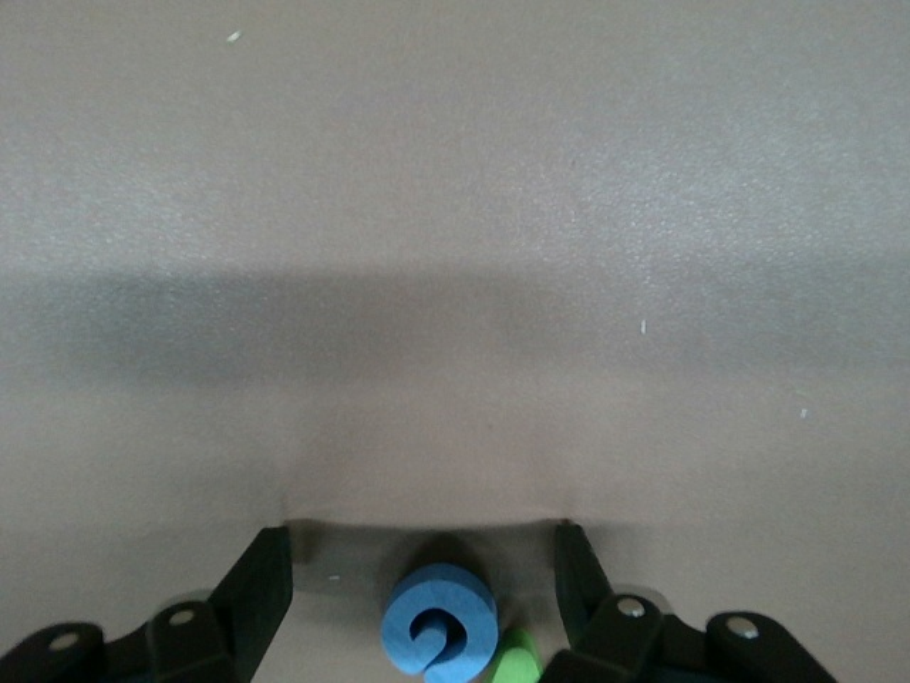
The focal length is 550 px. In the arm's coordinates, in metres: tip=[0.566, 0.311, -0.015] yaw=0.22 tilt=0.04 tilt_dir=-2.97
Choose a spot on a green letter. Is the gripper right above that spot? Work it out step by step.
Green letter: pixel (515, 662)
Where the gripper would land: (422, 544)
Error right in the picture ≈ 0.027 m
Error up in the picture ≈ -0.026 m
Picture right, in the arm's axes = (cos(yaw), sin(yaw)) = (cos(0.22), sin(0.22)) = (0.976, 0.218)
Picture up, in the arm's axes = (-sin(yaw), cos(yaw)) = (-0.218, 0.976)
Move = error right × picture right + error up × picture up = 0.027 × (0.976, 0.218) + (-0.026) × (-0.218, 0.976) = (0.032, -0.019) m
Target = tip + move = (0.566, 0.311) + (0.032, -0.019) = (0.598, 0.292) m
Distance to move = √(0.032² + (-0.019)²) = 0.037 m
Lined up (within 0.02 m)? 0.037 ≥ 0.02, so no
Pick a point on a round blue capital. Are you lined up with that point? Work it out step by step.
Round blue capital: pixel (441, 623)
Where the gripper would land: (422, 544)
Error right in the picture ≈ 0.007 m
Error up in the picture ≈ -0.015 m
Picture right, in the arm's axes = (cos(yaw), sin(yaw)) = (cos(0.22), sin(0.22)) = (0.976, 0.218)
Picture up, in the arm's axes = (-sin(yaw), cos(yaw)) = (-0.218, 0.976)
Move = error right × picture right + error up × picture up = 0.007 × (0.976, 0.218) + (-0.015) × (-0.218, 0.976) = (0.010, -0.013) m
Target = tip + move = (0.566, 0.311) + (0.010, -0.013) = (0.576, 0.298) m
Distance to move = √(0.010² + (-0.013)²) = 0.016 m
Lined up (within 0.02 m)? 0.016 < 0.02, so yes
